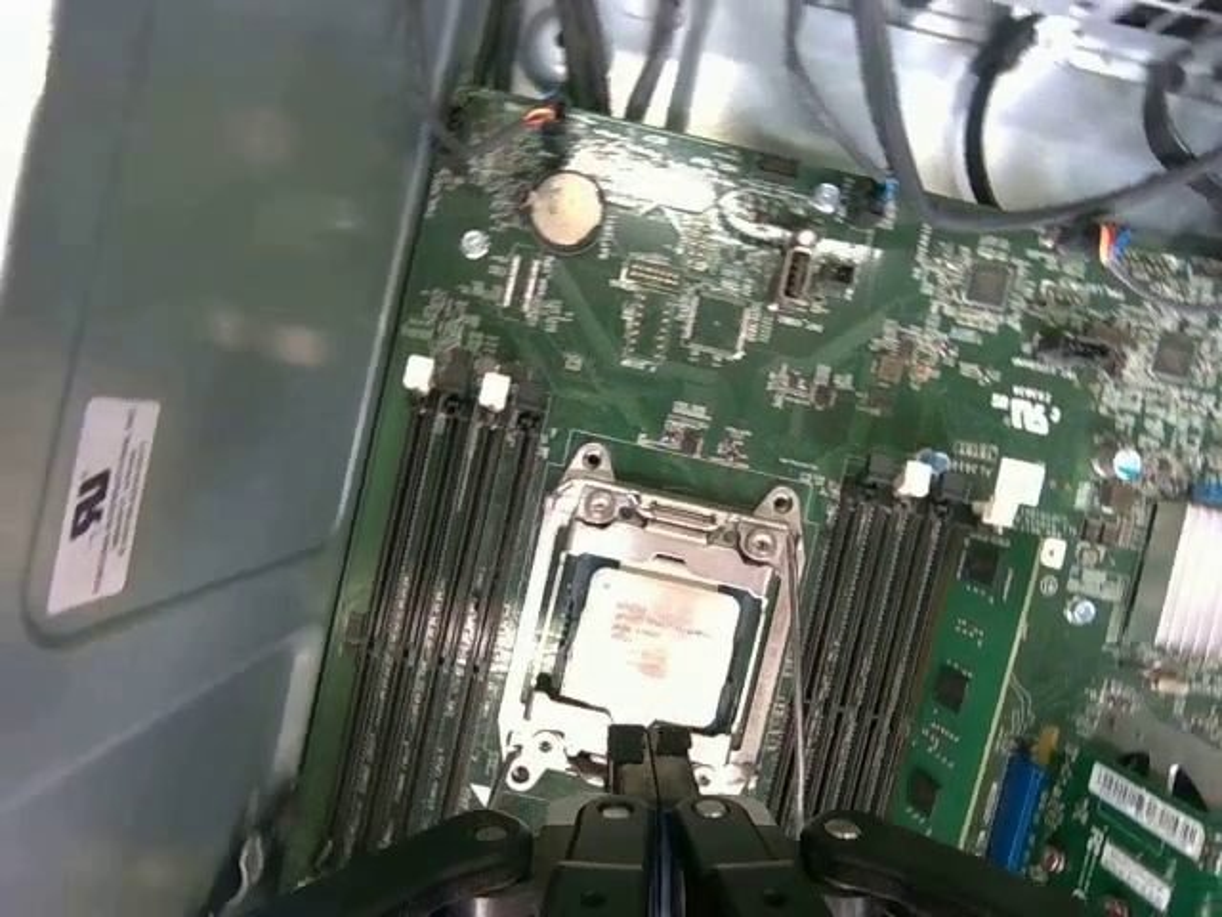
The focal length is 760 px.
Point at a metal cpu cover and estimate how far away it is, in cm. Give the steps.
Location: (655, 610)
Edges: (523, 610), (781, 665)
Span in the image = sqrt((781 - 523)^2 + (665 - 610)^2) = 264 px
Actual span ≈ 7.6 cm
Depth = focal length * actual span / span in the image = 760 * 7.6 / 264 = 21.9 cm
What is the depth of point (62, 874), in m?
0.120
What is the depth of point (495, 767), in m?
0.219
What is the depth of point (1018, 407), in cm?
21.7
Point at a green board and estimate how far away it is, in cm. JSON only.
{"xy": [718, 392], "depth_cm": 21.7}
